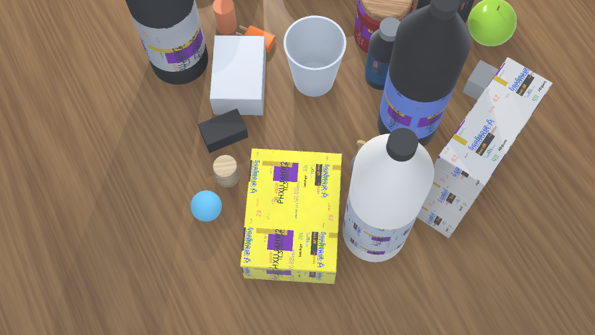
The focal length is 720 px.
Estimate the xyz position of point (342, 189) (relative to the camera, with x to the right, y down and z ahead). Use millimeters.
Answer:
(64, 31, 1019)

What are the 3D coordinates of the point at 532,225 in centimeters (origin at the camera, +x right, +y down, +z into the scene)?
(32.7, 8.1, 99.7)

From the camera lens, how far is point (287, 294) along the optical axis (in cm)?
96.5

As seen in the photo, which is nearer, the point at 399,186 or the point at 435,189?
the point at 399,186

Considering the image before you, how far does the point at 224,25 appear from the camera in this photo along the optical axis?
3.578ft

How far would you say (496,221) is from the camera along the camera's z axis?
3.281 ft

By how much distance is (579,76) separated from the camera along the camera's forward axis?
42.63 inches

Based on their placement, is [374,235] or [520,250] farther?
[520,250]

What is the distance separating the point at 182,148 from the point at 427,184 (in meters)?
0.417

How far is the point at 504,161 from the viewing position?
103.3cm

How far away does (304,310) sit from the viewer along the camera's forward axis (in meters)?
0.957

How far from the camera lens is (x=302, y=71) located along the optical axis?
987 mm

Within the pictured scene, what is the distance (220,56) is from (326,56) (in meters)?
0.157

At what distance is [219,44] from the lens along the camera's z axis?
1048mm

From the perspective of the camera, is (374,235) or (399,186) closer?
(399,186)

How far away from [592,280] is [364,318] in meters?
0.313

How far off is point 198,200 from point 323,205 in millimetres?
173
